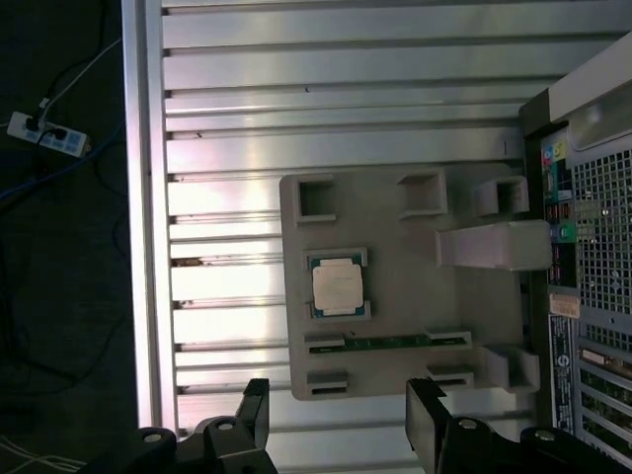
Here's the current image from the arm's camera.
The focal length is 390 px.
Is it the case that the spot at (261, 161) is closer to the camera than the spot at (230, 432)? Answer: No.
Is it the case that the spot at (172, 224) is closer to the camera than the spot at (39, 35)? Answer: Yes.
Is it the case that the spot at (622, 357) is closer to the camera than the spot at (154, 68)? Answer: Yes.
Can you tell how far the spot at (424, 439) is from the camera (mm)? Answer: 124 millimeters.
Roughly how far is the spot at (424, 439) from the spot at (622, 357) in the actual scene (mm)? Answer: 252 millimeters.
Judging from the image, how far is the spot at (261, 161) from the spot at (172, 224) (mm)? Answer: 102 millimeters.
